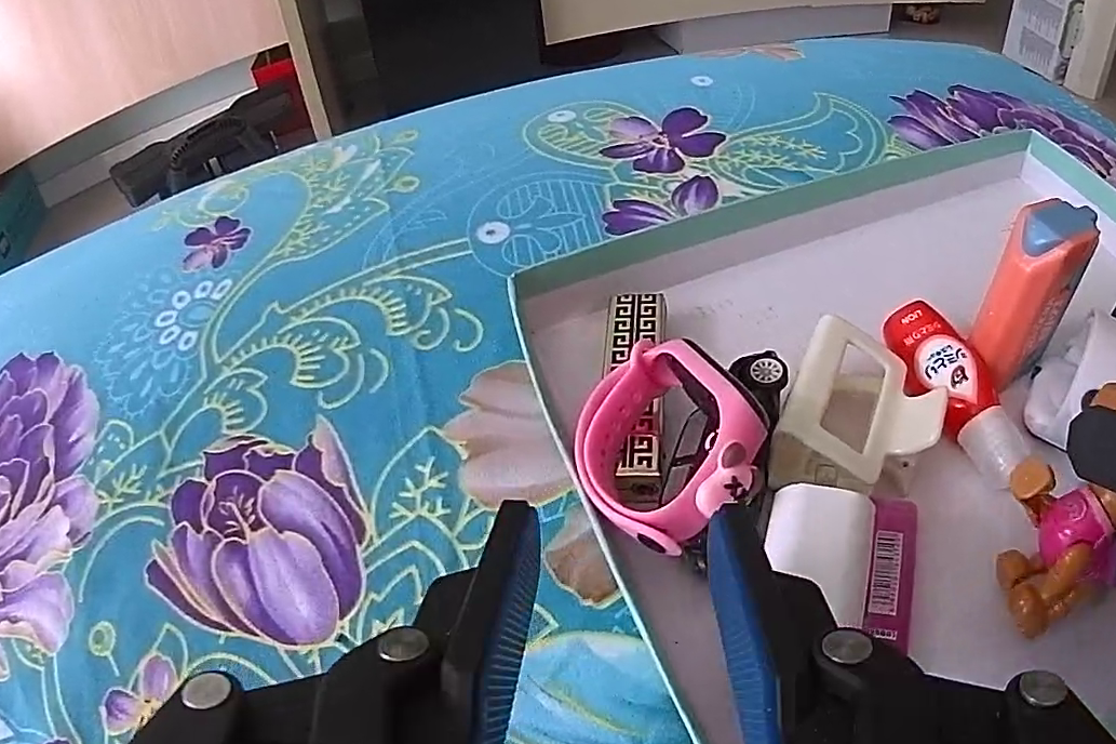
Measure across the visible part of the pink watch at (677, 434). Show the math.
Actual span ≈ 4.8 cm
Endpoints: (601, 514), (733, 378)
Span in pixels = √((733 - 601)² + (514 - 378)²) = 190 px
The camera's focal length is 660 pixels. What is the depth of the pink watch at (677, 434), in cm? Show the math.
Depth = focal length · actual span / span in pixels = 660 · 4.8 / 190 = 16.7 cm
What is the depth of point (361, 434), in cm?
23.0
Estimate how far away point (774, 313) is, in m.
0.256
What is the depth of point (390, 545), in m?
0.200
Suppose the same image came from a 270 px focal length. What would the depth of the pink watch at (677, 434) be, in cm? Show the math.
Depth = focal length · actual span / span in pixels = 270 · 4.8 / 190 = 6.8 cm
